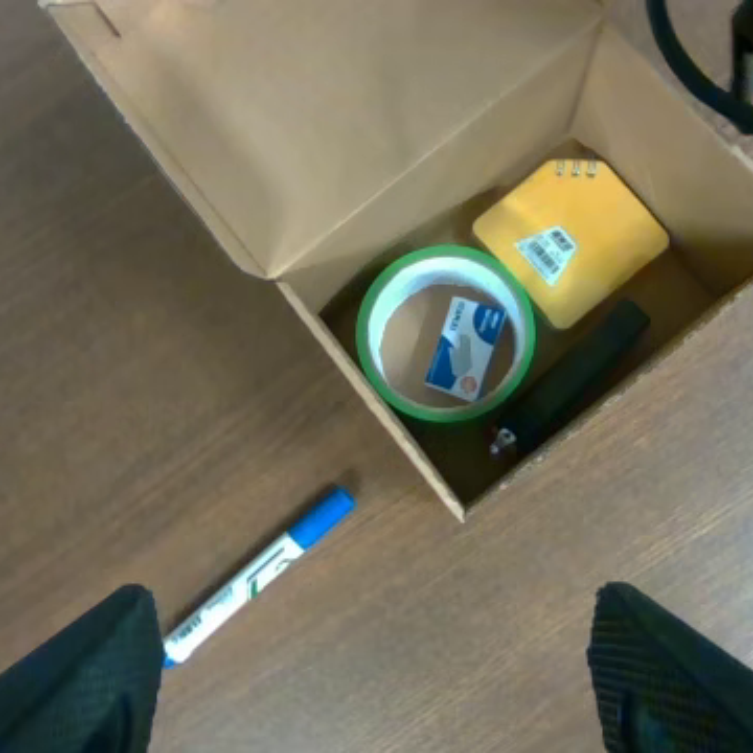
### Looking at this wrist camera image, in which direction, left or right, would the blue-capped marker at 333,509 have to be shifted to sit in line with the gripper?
right

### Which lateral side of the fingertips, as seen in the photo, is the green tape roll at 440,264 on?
right

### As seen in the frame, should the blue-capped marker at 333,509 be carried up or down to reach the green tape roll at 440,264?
up

